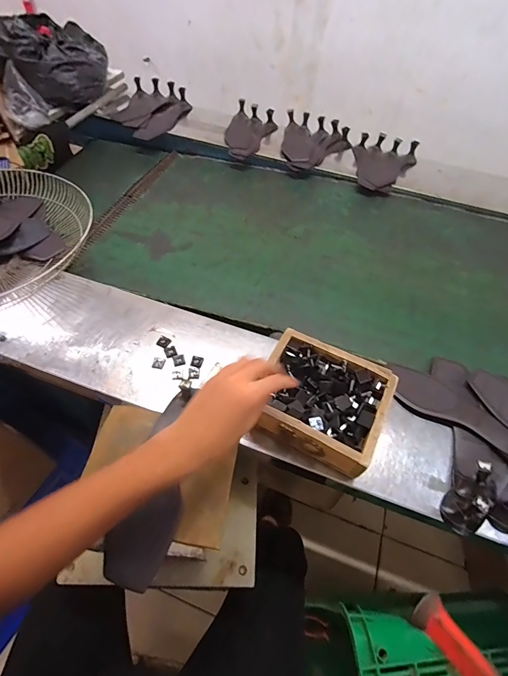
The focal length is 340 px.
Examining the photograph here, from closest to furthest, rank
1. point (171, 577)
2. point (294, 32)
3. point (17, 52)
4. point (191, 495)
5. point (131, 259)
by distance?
point (191, 495) < point (171, 577) < point (131, 259) < point (17, 52) < point (294, 32)

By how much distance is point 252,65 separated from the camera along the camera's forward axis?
1600 millimetres

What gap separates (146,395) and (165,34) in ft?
6.036

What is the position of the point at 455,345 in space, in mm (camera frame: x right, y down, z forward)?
(387, 15, 663)

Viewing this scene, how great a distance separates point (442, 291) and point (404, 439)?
1.175 feet

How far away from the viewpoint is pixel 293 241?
0.783 m

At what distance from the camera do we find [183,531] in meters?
0.401

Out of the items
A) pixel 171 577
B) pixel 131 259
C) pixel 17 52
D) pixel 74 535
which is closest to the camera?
pixel 74 535

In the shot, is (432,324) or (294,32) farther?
(294,32)

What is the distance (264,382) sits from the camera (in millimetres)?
376

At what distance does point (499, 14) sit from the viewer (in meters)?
1.215

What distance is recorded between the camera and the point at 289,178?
93.9cm

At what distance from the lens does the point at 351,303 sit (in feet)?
2.216

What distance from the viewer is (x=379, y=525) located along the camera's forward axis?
1.147 metres

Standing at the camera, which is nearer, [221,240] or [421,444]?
[421,444]

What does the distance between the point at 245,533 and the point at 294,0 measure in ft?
6.313

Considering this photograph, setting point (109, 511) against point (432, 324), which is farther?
point (432, 324)

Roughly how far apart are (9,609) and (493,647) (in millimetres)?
694

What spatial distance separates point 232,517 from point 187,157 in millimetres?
948

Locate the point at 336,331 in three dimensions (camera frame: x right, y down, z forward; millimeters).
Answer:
(155, -12, 647)

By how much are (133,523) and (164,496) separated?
0.043 m

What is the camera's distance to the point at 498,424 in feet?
1.690

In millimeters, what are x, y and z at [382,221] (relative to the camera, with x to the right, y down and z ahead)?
(308, -280, 826)
